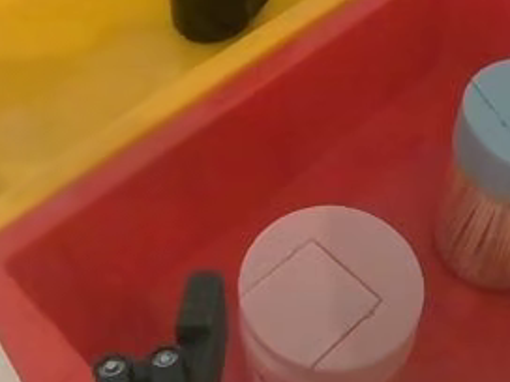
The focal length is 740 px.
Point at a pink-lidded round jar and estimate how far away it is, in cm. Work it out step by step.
Position in the image: (330, 291)
Edges: (240, 327), (415, 327)
Apparent size = 415 − 240 = 175 px
Physical size ≈ 4.4 cm
Distance = focal length × physical size ÷ apparent size = 740 × 4.4 ÷ 175 = 18.6 cm
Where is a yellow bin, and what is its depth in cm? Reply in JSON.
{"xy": [72, 62], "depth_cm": 35.6}
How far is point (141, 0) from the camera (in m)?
0.39
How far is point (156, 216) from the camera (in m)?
0.25
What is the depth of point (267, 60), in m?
0.27
